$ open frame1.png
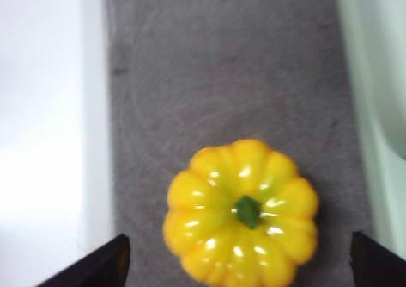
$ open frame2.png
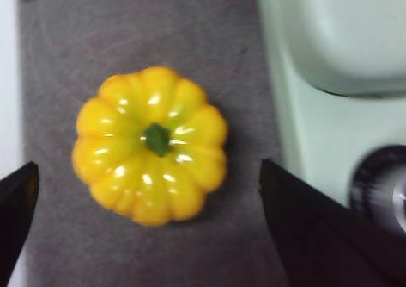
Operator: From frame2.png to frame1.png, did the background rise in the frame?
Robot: no
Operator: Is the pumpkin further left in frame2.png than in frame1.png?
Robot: yes
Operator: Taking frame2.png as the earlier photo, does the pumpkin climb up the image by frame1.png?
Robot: no
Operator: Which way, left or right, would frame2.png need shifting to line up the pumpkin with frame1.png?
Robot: right
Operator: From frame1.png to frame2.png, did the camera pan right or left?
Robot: right
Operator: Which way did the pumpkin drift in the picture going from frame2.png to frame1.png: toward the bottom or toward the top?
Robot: toward the bottom
